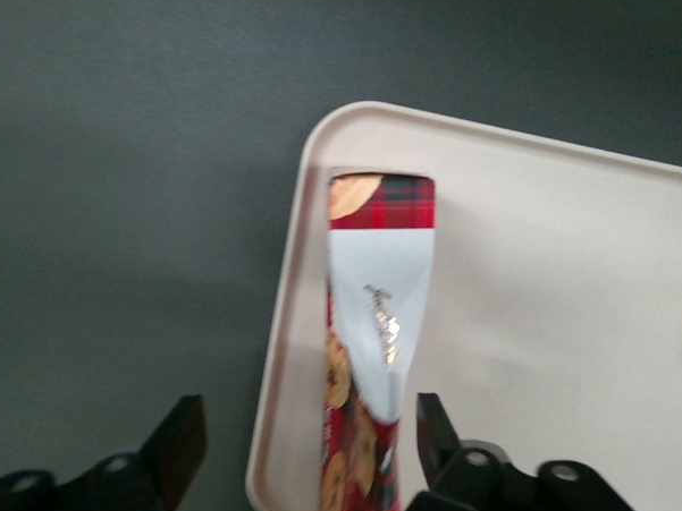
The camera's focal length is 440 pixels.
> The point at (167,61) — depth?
about 0.233 metres
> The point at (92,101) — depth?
about 0.237 metres
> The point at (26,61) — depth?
about 0.233 metres
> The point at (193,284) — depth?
about 0.259 metres
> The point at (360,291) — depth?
about 0.160 metres
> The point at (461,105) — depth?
about 0.237 metres
